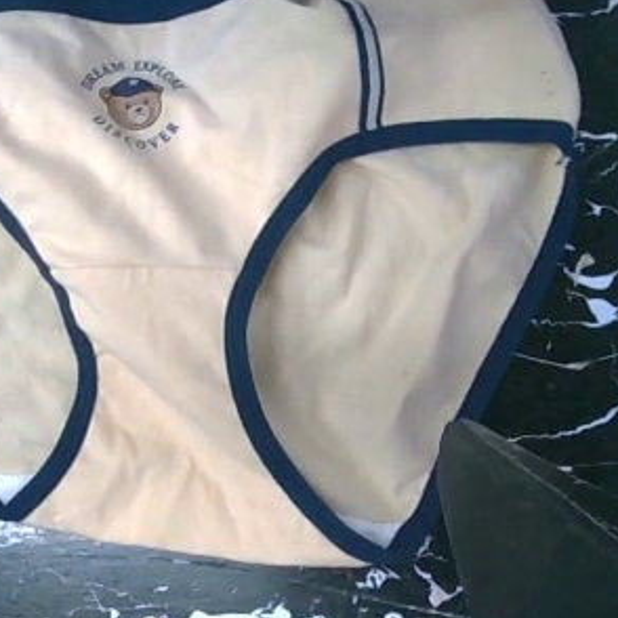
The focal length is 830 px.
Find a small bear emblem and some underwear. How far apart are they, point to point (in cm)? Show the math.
Small bear emblem: at (131, 101), depth ≈ 29.1 cm
Underwear: at (225, 238), depth ≈ 27.6 cm
Difference in the image plane ≈ 6.0 cm
Depth difference = 29.1 − 27.6 = 1.5 cm
Distance = √(difference in the image plane² + depth difference²) = √(6.0² + 1.5²) = 6.2 cm
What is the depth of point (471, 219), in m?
0.273
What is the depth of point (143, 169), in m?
0.277
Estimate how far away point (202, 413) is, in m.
0.278
